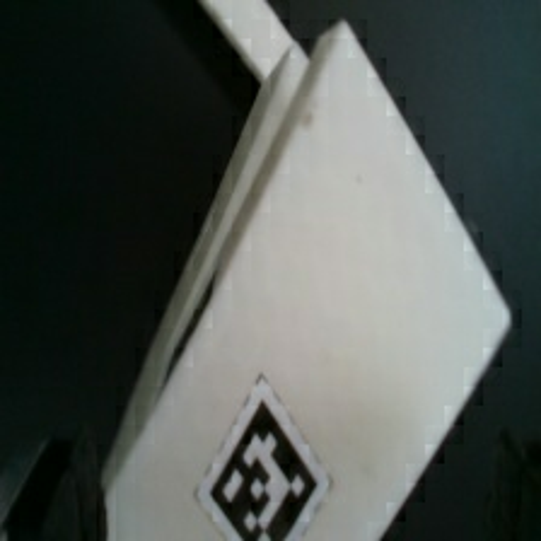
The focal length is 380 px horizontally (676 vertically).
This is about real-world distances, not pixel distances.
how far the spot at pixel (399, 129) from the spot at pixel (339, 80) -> Measured point to point, the spot at pixel (399, 129) and the spot at pixel (339, 80) are 1.7 centimeters apart.
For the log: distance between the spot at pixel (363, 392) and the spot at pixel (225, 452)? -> The 3D distance between the spot at pixel (363, 392) and the spot at pixel (225, 452) comes to 3.8 centimeters.
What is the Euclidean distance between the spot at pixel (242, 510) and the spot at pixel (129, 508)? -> The spot at pixel (129, 508) lies at a distance from the spot at pixel (242, 510) of about 3.0 centimeters.
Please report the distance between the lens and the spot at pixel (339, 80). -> The depth of the spot at pixel (339, 80) is 9.6 centimeters.
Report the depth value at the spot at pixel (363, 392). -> In camera coordinates, the spot at pixel (363, 392) has a depth of 10.2 centimeters.
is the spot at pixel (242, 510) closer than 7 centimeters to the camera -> No.
